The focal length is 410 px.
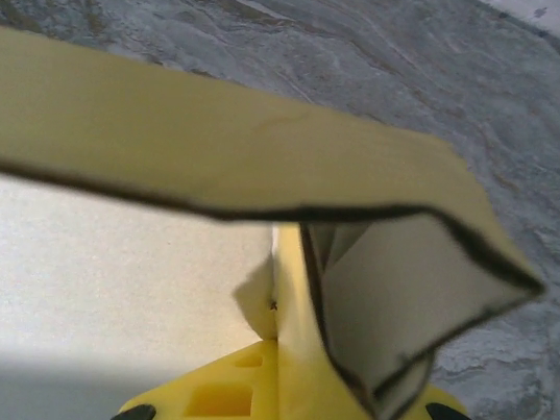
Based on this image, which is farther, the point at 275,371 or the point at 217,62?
the point at 217,62

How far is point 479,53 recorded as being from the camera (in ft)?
1.30

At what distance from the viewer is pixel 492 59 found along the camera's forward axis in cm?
39.8

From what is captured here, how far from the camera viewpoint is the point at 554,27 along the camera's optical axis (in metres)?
0.43

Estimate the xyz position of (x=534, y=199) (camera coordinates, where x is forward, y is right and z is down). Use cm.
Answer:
(37.0, 23.5, -1.0)

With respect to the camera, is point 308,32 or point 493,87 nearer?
point 308,32

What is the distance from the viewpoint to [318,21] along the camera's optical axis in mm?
350

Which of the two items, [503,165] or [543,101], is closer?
[503,165]

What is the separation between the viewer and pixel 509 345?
326mm

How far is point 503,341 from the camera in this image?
326mm

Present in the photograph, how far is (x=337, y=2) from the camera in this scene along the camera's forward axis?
1.185ft

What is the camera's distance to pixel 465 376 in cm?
30.9

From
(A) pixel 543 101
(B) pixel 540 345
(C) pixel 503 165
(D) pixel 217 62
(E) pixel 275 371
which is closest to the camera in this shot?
(E) pixel 275 371

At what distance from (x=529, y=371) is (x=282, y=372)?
0.34m

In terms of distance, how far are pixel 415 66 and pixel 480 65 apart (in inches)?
2.99

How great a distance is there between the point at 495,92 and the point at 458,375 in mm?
264

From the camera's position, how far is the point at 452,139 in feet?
1.18

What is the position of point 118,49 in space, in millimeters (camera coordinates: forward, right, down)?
(295, -118, -117)

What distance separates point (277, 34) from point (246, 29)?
0.087ft

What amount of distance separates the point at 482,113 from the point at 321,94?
162 millimetres

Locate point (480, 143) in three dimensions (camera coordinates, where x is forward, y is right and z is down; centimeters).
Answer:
(36.8, 18.3, -6.1)

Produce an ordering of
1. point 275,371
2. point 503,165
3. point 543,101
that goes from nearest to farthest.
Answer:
1. point 275,371
2. point 503,165
3. point 543,101

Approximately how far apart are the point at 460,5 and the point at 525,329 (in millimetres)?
315
